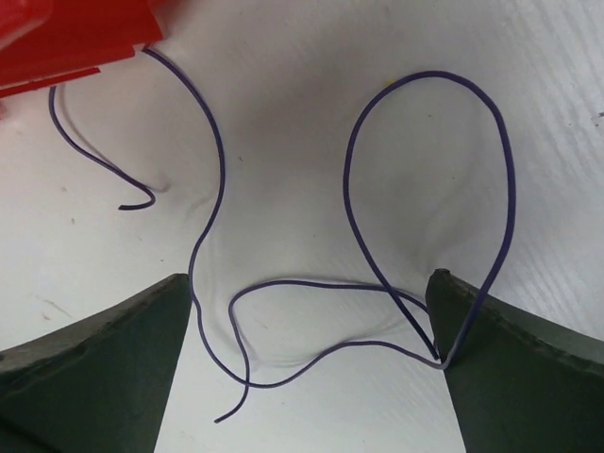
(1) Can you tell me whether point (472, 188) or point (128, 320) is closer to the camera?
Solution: Point (128, 320).
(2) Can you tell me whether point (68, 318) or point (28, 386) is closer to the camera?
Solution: Point (28, 386).
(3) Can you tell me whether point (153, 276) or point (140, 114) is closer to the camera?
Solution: Point (140, 114).
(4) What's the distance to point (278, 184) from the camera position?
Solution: 0.16 m.
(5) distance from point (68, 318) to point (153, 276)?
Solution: 0.08 m.
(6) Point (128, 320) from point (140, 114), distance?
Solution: 0.09 m.
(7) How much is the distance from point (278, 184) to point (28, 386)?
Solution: 0.11 m.
